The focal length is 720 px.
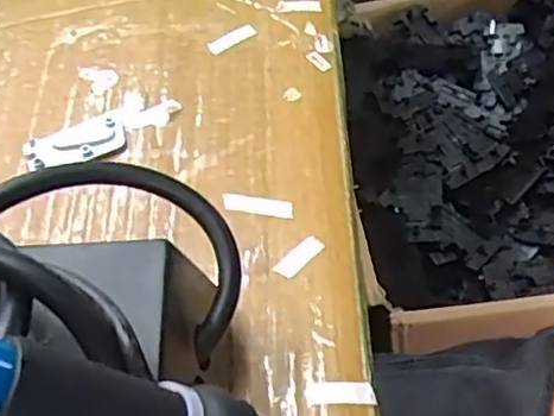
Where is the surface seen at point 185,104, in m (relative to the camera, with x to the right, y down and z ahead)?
(-0.033, -0.038, 0.263)

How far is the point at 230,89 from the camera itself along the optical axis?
270 millimetres

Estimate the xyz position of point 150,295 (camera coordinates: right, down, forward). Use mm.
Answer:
(-30, 20, 169)

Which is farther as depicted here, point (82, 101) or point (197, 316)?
point (82, 101)

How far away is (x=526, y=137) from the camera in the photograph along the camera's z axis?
757 mm

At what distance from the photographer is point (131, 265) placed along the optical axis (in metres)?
0.169

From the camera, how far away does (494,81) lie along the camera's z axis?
82.2 centimetres

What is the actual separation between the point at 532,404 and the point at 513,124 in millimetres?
465

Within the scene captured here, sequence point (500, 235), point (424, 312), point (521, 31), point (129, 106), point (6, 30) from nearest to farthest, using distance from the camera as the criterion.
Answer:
1. point (129, 106)
2. point (6, 30)
3. point (424, 312)
4. point (500, 235)
5. point (521, 31)

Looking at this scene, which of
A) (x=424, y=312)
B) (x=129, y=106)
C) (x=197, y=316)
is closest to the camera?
(x=197, y=316)

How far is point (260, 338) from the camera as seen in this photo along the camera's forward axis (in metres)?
0.209

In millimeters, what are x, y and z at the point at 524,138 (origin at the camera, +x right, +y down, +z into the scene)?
(262, -73, 756)

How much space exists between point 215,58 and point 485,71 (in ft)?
2.026

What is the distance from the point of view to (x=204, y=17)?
0.961ft

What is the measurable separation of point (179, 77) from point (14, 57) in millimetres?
67

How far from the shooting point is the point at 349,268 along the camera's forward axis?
0.224 meters

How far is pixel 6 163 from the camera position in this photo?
9.95 inches

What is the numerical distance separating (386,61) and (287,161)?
658 mm

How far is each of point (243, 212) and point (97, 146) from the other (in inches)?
2.31

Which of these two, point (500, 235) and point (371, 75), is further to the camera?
point (371, 75)

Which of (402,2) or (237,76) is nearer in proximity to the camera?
(237,76)

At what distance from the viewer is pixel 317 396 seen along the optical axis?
0.197 m

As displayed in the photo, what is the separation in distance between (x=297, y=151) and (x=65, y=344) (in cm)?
13.5
